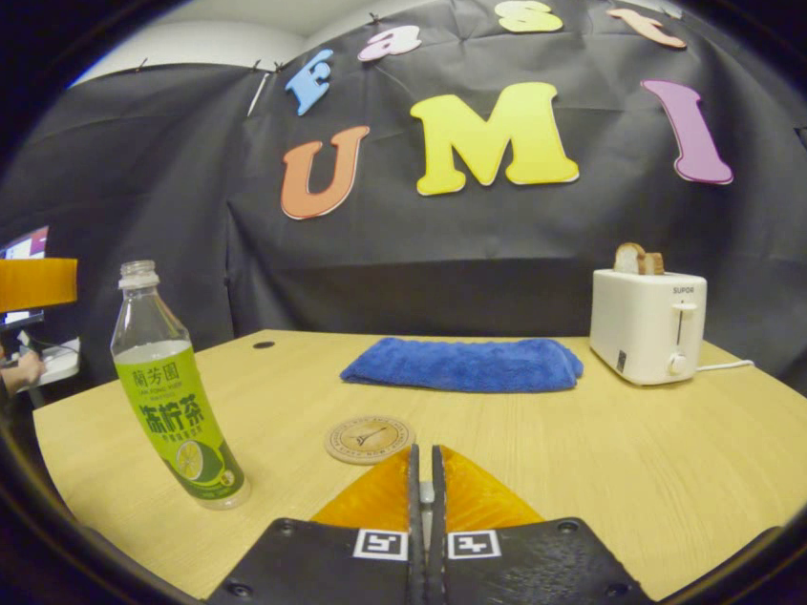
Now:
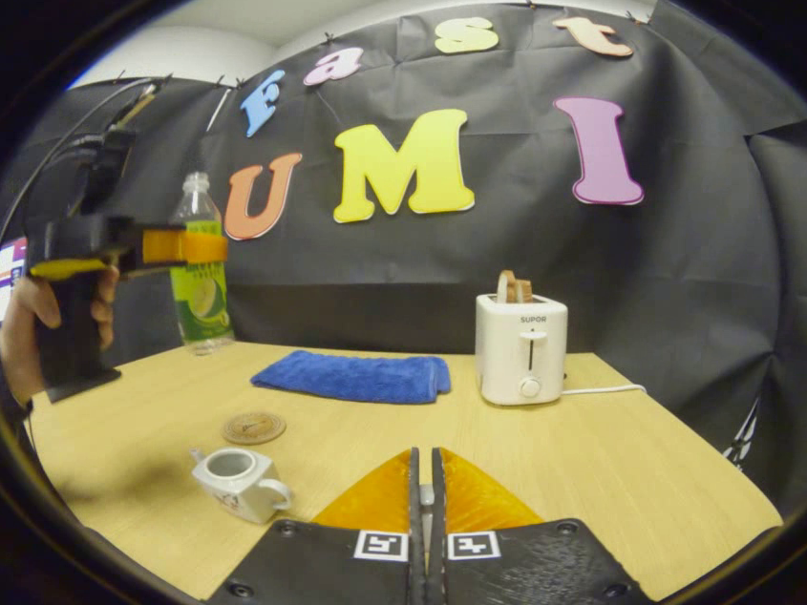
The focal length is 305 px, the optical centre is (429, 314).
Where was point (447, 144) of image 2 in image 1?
[541, 115]
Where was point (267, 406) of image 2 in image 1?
[377, 403]
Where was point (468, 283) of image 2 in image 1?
[581, 258]
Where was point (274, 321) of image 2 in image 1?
[347, 307]
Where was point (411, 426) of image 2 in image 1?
[564, 415]
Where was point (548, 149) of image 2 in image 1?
[643, 126]
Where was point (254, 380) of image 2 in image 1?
[346, 374]
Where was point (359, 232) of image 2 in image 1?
[448, 205]
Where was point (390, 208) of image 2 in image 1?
[484, 179]
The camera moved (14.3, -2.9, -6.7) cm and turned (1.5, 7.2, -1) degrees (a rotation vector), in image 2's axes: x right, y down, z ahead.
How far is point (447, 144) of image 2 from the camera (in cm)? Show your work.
In image 1: (541, 115)
Lens distortion: too large to triangulate
Estimated depth: about 59.9 cm
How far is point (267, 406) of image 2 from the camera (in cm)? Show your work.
In image 1: (377, 403)
Lens distortion: too large to triangulate
Estimated depth: about 42.0 cm
